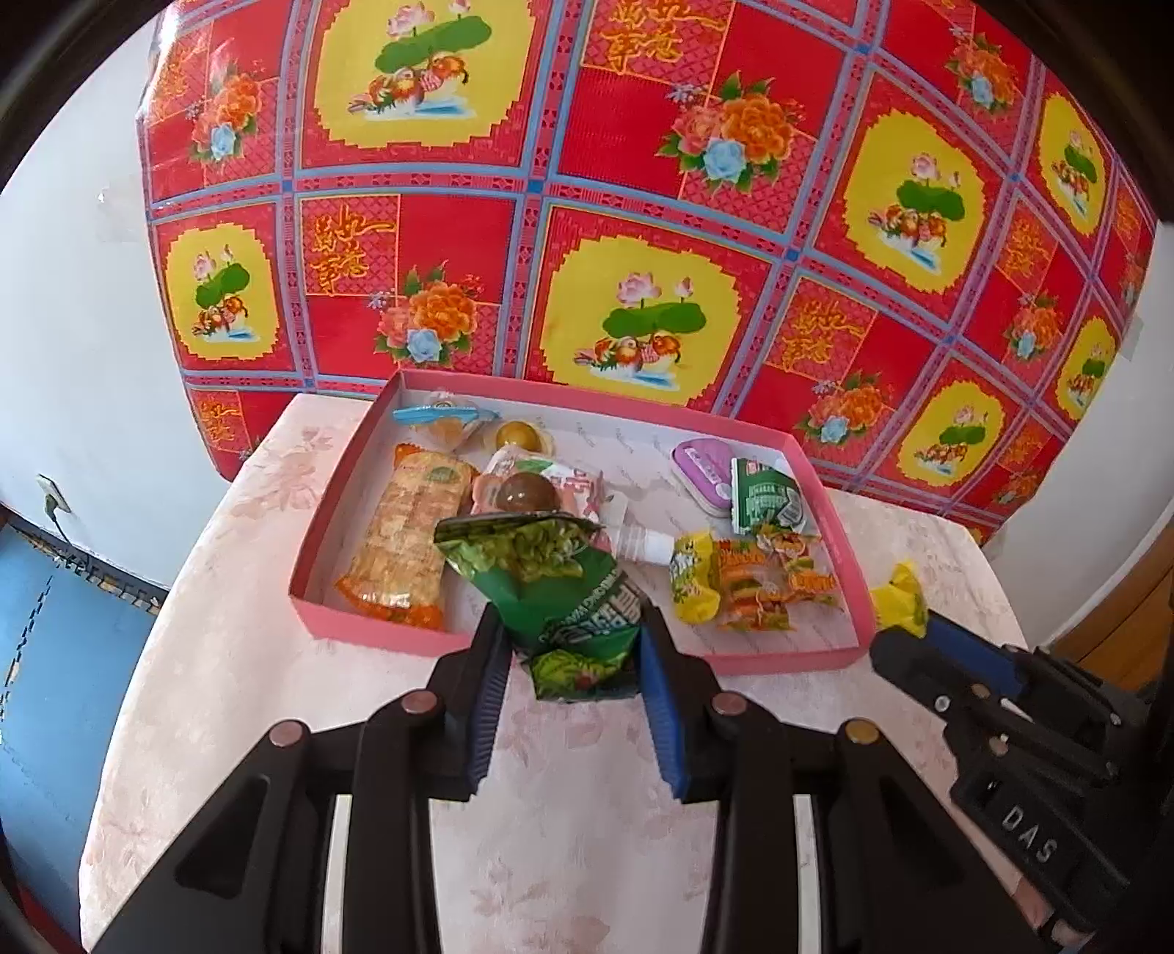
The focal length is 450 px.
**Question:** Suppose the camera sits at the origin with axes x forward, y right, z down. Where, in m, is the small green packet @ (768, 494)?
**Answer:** [0.238, 0.114, -0.003]

